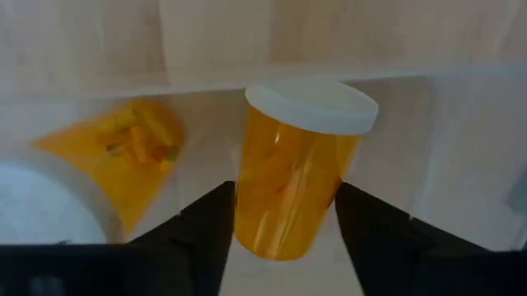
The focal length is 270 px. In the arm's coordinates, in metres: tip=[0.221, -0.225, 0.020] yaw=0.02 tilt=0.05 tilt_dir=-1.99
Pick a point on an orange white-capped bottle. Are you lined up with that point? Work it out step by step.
Orange white-capped bottle: pixel (293, 168)
Spot straight below the gripper: (290, 197)
Gap right in the picture ≈ -0.001 m
Gap up in the picture ≈ 0.020 m
Picture right, in the arm's axes = (cos(yaw), sin(yaw)) = (cos(0.02), sin(0.02)) = (1.000, 0.020)
Picture up, in the arm's axes = (-sin(yaw), cos(yaw)) = (-0.020, 1.000)
Move = gap right * picture right + gap up * picture up = -0.001 * (1.000, 0.020) + 0.020 * (-0.020, 1.000) = (-0.001, 0.020) m
Target = tip + move = (0.221, -0.225) + (-0.001, 0.020) = (0.220, -0.205) m
Distance to move = sqrt((-0.001)^2 + 0.020^2) = 0.02002 m
Lined up (within 0.02 m)? 0.02002 >= 0.02, so no
